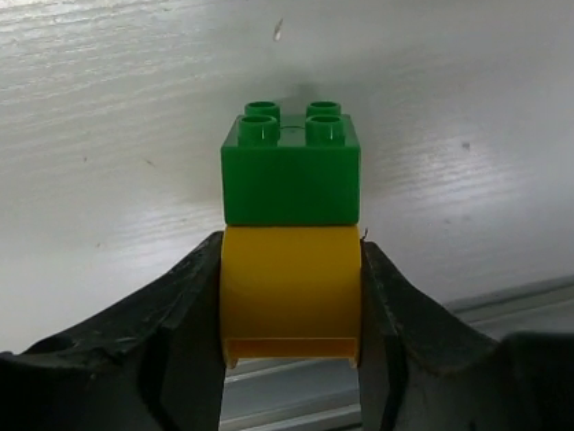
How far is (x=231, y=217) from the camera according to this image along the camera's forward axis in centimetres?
13.0

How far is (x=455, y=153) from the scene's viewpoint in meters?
0.180

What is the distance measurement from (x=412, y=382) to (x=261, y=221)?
0.226 feet

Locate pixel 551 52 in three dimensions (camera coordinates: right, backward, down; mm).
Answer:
(86, -168, -53)

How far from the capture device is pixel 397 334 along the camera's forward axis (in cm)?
8.3

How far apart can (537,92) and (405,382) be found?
0.137m

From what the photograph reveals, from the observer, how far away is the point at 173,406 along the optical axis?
9.0 cm

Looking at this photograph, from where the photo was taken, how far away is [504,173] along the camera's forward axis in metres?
0.184

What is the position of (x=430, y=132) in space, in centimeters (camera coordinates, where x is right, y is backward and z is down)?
(4.8, -17.7, -2.8)

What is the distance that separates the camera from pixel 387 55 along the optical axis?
16.6 cm

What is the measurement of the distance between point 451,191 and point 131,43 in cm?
11.5

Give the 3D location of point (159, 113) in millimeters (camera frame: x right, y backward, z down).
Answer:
(-39, -169, -32)

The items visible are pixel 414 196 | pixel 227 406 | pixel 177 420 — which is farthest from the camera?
pixel 227 406

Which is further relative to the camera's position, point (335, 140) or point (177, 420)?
point (335, 140)

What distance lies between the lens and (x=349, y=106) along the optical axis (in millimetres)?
172

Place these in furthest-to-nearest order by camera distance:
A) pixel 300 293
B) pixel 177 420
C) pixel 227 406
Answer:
pixel 227 406 > pixel 300 293 > pixel 177 420

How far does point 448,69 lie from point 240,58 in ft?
0.216

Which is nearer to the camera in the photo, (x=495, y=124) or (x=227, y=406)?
(x=495, y=124)

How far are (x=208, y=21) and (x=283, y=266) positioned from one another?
0.081 metres

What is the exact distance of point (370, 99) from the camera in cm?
17.1

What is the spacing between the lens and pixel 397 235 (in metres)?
0.191

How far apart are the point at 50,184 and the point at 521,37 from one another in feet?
0.519

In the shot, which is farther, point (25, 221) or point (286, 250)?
point (25, 221)
